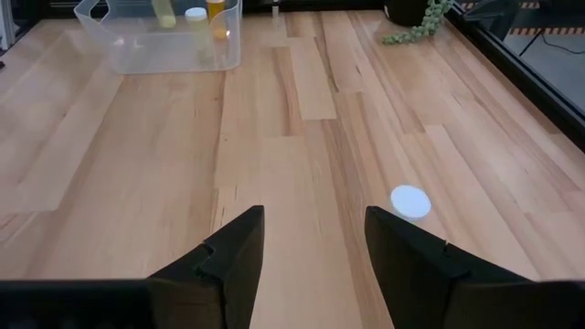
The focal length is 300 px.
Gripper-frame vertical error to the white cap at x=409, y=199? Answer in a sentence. Go 3.5 cm down.
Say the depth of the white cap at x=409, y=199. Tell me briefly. About 19.8 cm from the camera.
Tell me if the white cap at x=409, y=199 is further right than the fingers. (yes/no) yes
